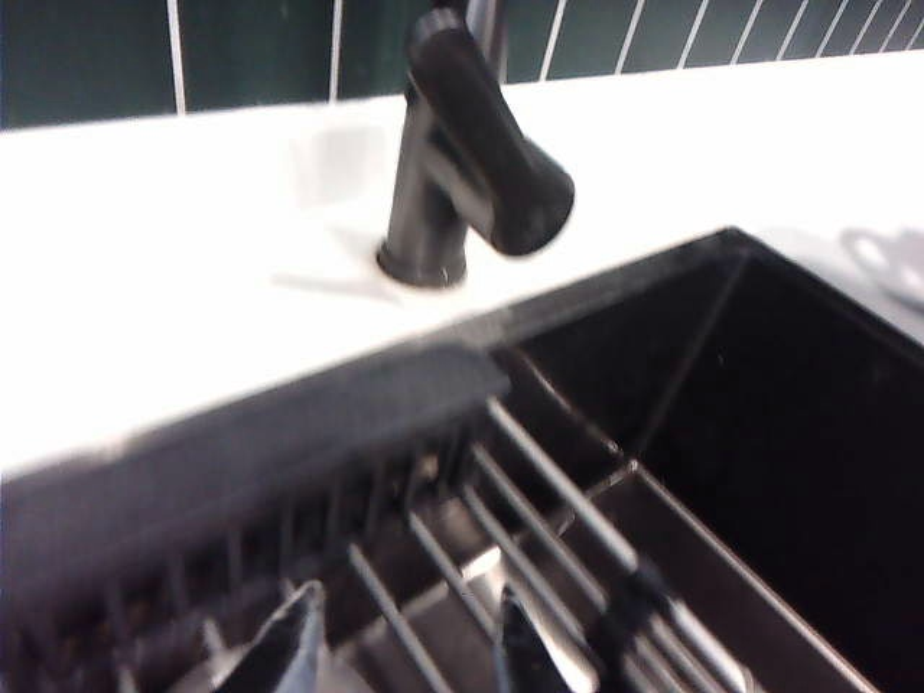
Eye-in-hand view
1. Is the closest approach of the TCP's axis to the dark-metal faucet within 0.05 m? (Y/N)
Y
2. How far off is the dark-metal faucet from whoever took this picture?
about 0.249 m
